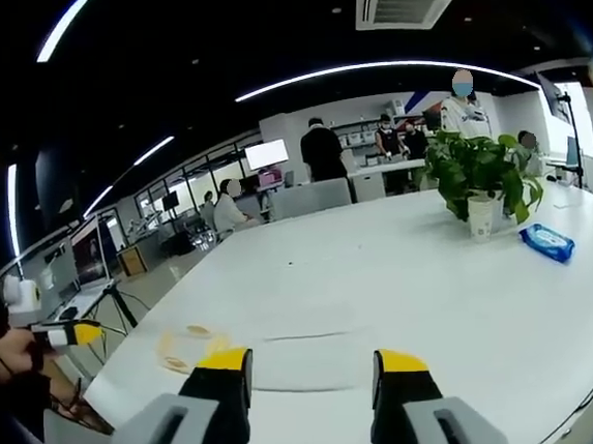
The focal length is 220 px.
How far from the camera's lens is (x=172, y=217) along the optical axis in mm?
4305

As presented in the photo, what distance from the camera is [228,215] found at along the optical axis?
2.318 metres

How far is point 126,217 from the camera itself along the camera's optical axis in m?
4.336

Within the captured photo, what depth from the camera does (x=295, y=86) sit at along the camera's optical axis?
11.573 ft

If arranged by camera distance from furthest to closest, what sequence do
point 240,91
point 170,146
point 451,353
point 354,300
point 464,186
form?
point 170,146
point 240,91
point 464,186
point 354,300
point 451,353

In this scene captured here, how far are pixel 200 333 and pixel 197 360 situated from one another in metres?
0.089

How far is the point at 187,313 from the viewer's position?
51.1 centimetres

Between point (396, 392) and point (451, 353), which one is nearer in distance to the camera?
point (396, 392)

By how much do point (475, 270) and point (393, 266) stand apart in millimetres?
196

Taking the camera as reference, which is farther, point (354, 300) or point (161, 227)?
point (161, 227)

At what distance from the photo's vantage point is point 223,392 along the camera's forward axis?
0.059 metres

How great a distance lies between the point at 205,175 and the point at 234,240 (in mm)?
3902

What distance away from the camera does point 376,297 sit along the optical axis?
1.238ft

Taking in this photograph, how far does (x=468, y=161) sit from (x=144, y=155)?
15.989ft

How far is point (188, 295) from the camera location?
61.9cm

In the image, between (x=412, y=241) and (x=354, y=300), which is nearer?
(x=354, y=300)

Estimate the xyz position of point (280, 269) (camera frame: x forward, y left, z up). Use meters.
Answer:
(0.626, 0.046, -0.139)

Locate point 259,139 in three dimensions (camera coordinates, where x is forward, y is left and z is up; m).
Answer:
(4.156, 0.763, 1.688)

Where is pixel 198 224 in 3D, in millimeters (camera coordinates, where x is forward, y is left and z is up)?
(4240, 2058, -4)

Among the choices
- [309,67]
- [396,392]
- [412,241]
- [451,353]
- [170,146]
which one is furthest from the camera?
[170,146]

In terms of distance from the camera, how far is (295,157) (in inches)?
154.24

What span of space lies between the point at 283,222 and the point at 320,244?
0.527 metres

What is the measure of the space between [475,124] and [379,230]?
3.546 ft
